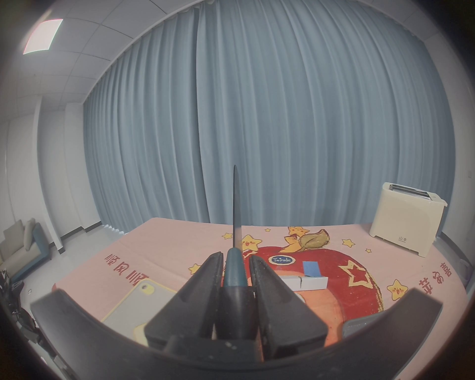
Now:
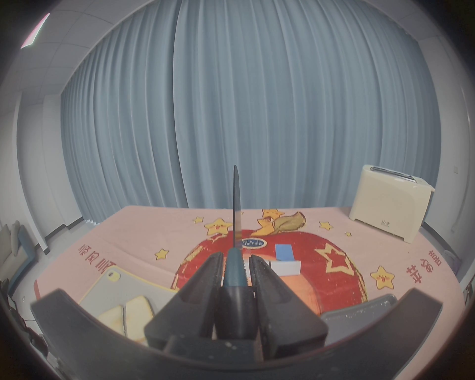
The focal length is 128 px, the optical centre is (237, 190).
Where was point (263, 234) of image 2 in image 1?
[291, 252]
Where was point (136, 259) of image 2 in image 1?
[170, 273]
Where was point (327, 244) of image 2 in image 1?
[349, 260]
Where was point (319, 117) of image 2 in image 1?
[338, 132]
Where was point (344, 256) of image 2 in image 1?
[365, 271]
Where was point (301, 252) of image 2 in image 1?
[326, 268]
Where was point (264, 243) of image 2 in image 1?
[293, 259]
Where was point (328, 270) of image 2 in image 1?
[350, 284]
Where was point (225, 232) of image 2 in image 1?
[255, 248]
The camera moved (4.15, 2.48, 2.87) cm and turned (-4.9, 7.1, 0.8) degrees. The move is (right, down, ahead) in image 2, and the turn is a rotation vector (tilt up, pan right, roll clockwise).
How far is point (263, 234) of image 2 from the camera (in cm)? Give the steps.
In image 1: (291, 252)
Lens distortion: too large to triangulate
Depth ≈ 31.5 cm
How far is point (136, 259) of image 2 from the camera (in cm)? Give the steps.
In image 1: (170, 273)
Lens distortion: too large to triangulate
Depth ≈ 23.5 cm
